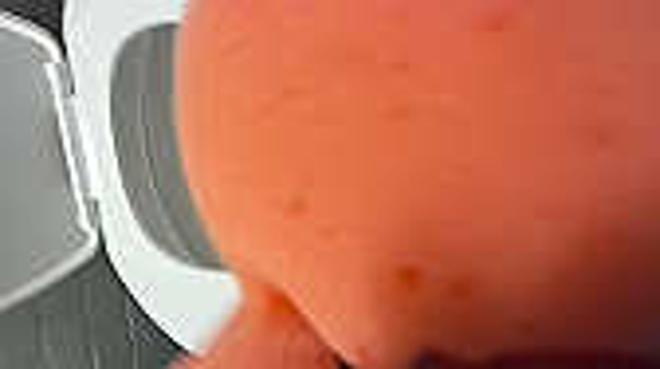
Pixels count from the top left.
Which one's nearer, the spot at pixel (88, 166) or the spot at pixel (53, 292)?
spot at pixel (88, 166)
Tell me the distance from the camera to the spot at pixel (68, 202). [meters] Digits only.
0.427
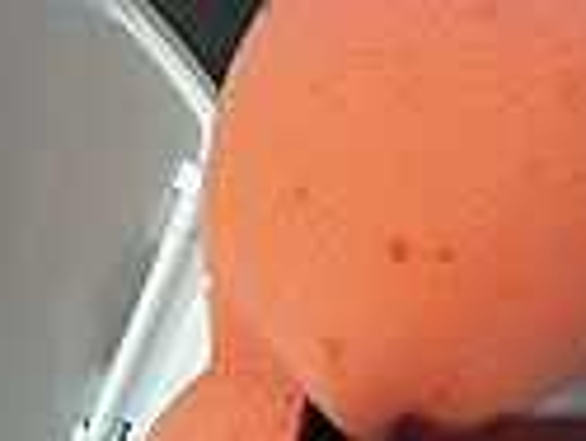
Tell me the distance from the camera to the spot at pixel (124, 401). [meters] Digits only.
0.256
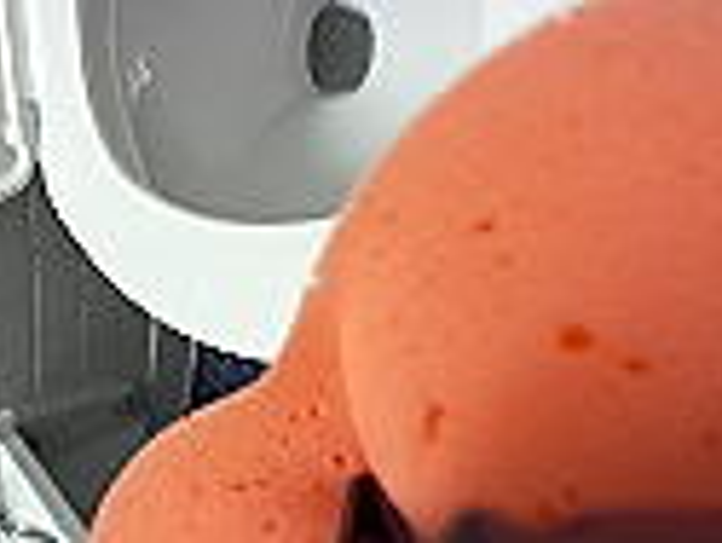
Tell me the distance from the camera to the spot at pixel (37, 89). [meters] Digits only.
0.388
